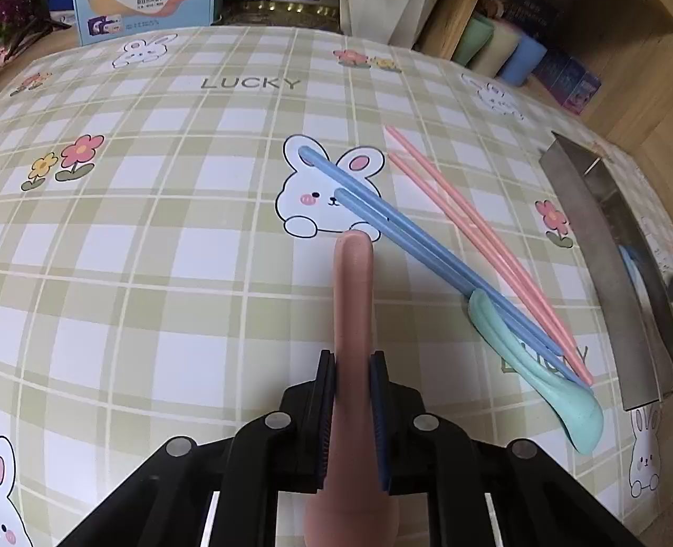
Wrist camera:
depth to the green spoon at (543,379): 16.2 centimetres
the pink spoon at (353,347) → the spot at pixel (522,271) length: 14.6 centimetres
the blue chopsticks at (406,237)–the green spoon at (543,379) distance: 12.5 centimetres
